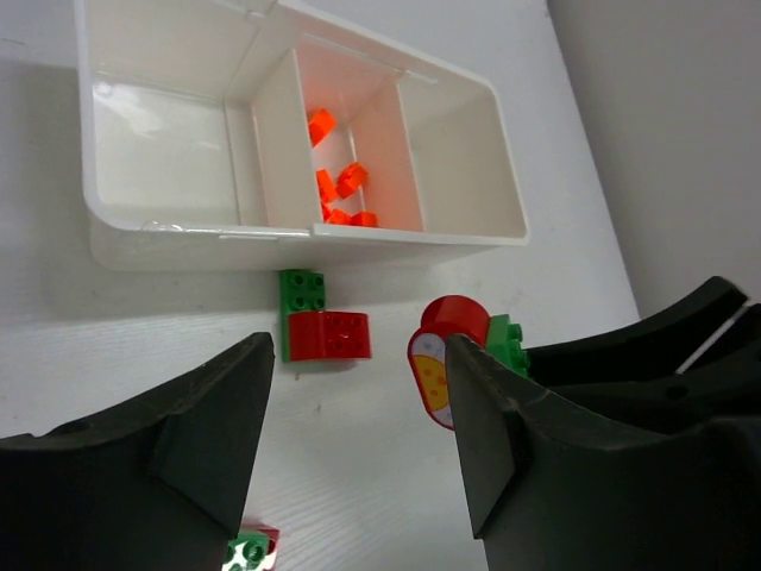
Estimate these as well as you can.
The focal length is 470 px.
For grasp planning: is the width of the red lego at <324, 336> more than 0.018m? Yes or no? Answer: yes
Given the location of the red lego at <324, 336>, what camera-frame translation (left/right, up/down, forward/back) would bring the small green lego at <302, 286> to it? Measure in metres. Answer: 0.017m right, 0.033m down, 0.019m back
